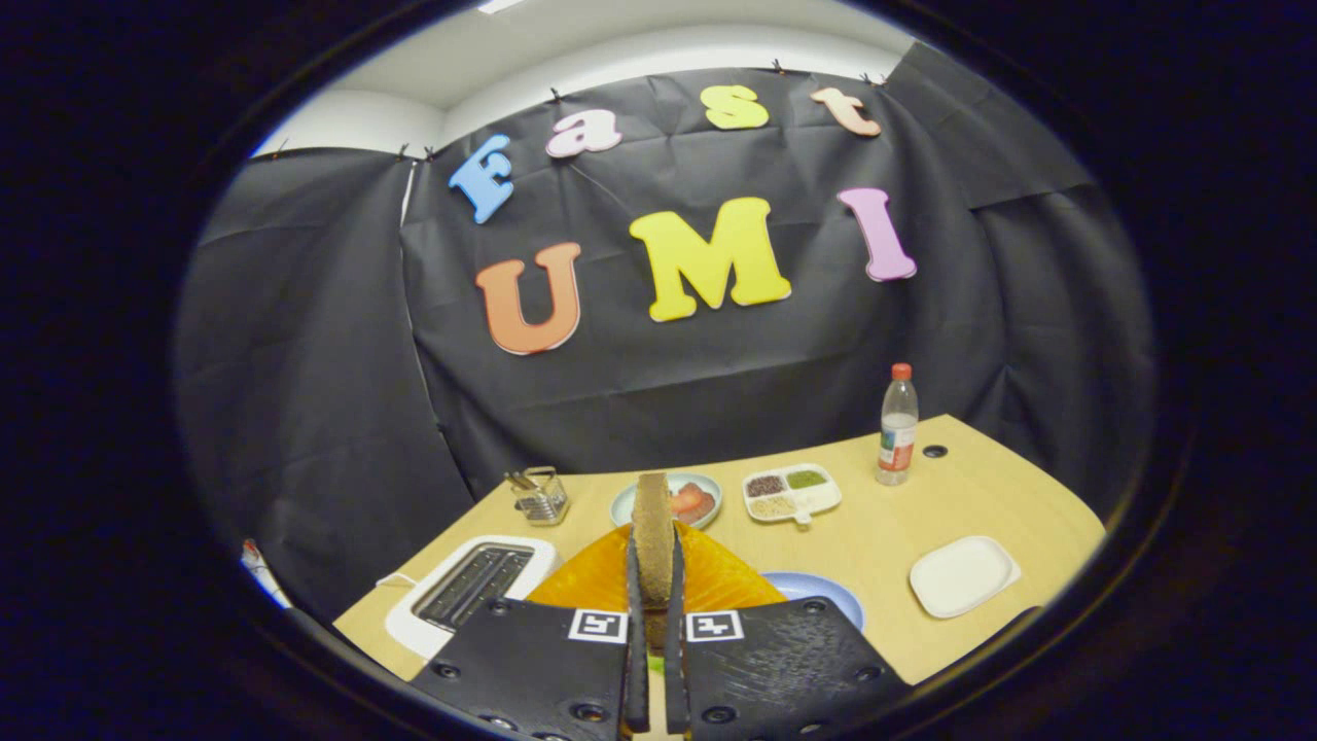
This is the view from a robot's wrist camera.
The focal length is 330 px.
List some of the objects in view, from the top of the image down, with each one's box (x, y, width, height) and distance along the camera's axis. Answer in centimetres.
1. yellow letter M: [630, 198, 161, 124]; 75.1 cm
2. orange letter U: [475, 242, 105, 113]; 84.1 cm
3. clear plastic bottle: [877, 363, 42, 123]; 42.7 cm
4. white divided tray: [742, 463, 100, 62]; 47.4 cm
5. metal utensil holder: [508, 466, 62, 60]; 54.5 cm
6. blue plate: [610, 472, 112, 57]; 57.0 cm
7. blue plate: [761, 571, 104, 60]; 28.7 cm

